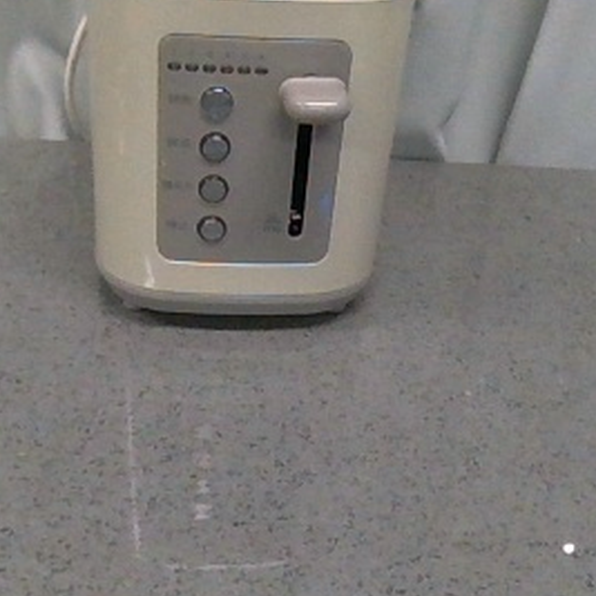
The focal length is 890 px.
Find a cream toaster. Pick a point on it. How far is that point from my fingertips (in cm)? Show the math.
Where the fingertips would meet: at (337, 498), depth ≈ 10.2 cm
Cream toaster: at (251, 10), depth ≈ 38.7 cm
Forward = object depth - fingertip depth = 38.7 - 10.2 = 28.5 cm
Right of the fingertips ≈ -0.9 cm
Down from the fingertips ≈ -16.1 cm
Straight-line distance = √(forward² + right² + down²) = √(28.5² + (-0.9)² + (-16.1)²) = 32.7 cm
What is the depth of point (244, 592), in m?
0.336
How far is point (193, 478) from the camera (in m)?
0.388
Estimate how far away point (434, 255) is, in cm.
57.9
